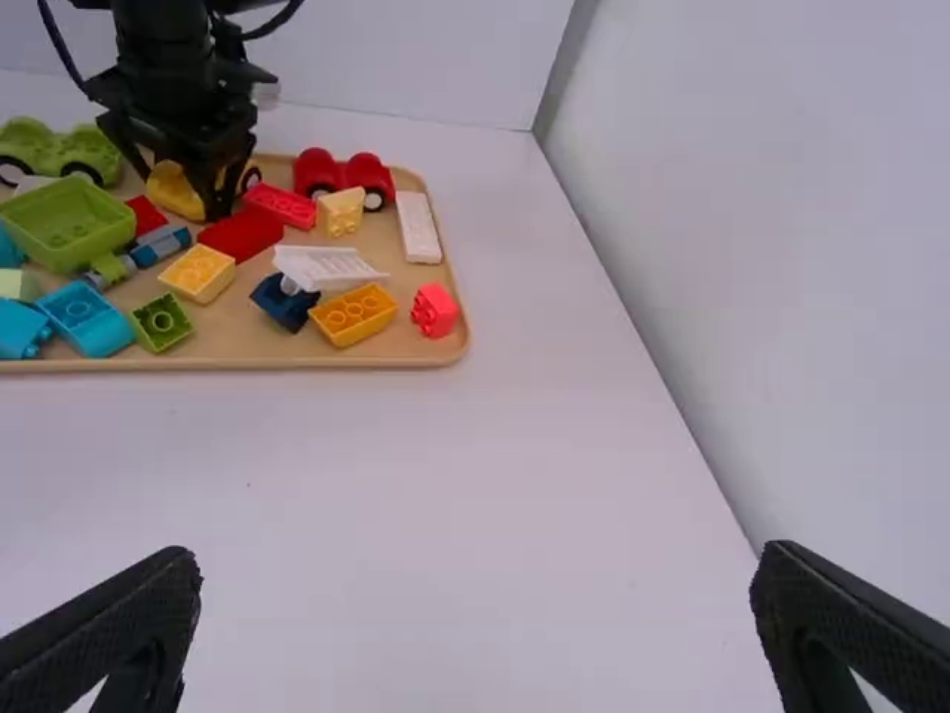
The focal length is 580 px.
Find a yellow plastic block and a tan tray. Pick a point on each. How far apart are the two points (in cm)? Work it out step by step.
Yellow plastic block: pixel (361, 312), depth: about 44.8 cm
Tan tray: pixel (235, 337), depth: about 42.8 cm
Gap across the image: about 9.2 cm
Depth gap = 44.8 - 42.8 = 2.0 cm
Straight-line distance = sqrt(gap across the image^2 + depth gap^2) = sqrt(9.2^2 + 2.0^2) = 9.4 cm
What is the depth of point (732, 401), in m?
0.482
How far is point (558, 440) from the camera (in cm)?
45.1
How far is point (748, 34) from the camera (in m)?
0.463
